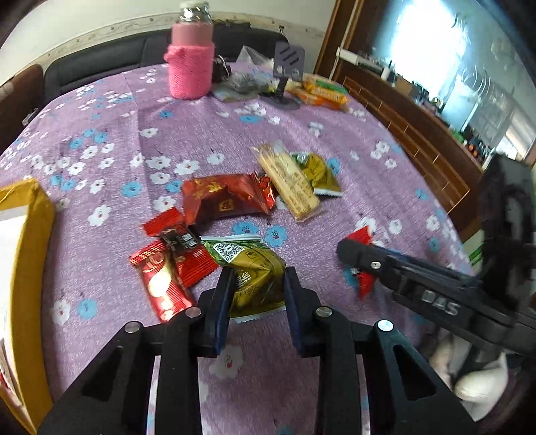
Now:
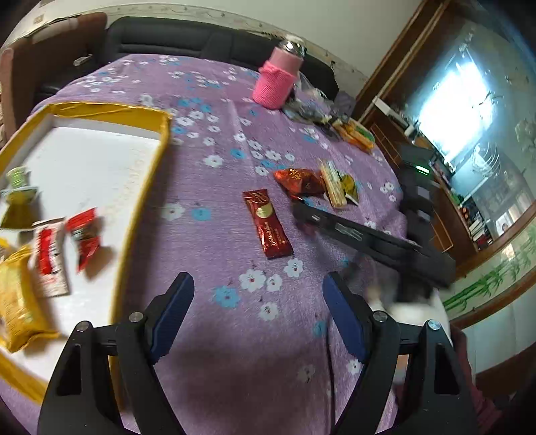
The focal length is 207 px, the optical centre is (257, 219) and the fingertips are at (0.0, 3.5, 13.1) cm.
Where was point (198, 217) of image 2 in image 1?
[84, 314]
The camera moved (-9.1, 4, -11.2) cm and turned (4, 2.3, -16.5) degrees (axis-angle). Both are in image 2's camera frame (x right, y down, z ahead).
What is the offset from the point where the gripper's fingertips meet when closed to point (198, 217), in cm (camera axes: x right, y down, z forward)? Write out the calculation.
In image 1: (84, 314)
Lens distortion: too large to triangulate
Depth ≈ 20.4 cm
Right of the camera ≈ -6.0 cm
Down from the camera ≈ -0.2 cm
From the fingertips = (right, down, depth) - fingertips = (-6.0, -0.2, 20.4) - (0.0, 3.5, 13.1) = (-6.0, -3.7, 7.3) cm
Is that point where the fingertips would close? no
